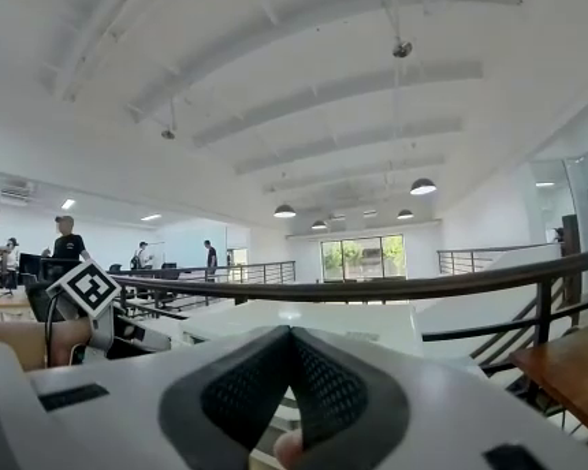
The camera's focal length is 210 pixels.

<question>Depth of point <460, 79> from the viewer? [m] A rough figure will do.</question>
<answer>roughly 2.1m</answer>
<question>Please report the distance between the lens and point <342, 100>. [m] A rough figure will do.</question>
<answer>roughly 3.0m</answer>
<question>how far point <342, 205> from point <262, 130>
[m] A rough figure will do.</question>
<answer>roughly 3.5m</answer>
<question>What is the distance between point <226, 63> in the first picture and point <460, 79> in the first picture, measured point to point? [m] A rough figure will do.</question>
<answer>roughly 3.4m</answer>
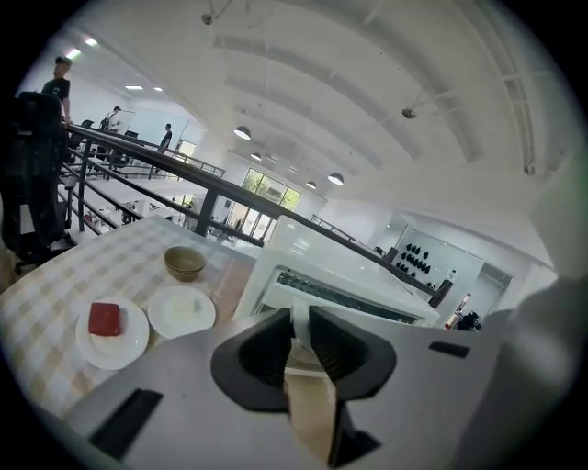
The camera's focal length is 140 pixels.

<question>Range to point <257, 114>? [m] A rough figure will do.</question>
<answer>roughly 3.7m</answer>
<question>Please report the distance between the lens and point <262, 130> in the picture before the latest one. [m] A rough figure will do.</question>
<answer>roughly 3.8m</answer>
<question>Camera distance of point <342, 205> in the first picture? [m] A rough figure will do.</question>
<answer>roughly 6.3m</answer>
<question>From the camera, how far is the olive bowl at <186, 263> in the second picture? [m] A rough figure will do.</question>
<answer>roughly 0.4m</answer>
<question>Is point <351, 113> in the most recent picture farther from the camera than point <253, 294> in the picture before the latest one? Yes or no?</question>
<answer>yes</answer>
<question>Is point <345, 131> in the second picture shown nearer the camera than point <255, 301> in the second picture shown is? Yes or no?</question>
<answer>no</answer>
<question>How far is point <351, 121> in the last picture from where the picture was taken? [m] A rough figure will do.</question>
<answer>roughly 2.7m</answer>
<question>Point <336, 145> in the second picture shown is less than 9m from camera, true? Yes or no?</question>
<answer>yes</answer>
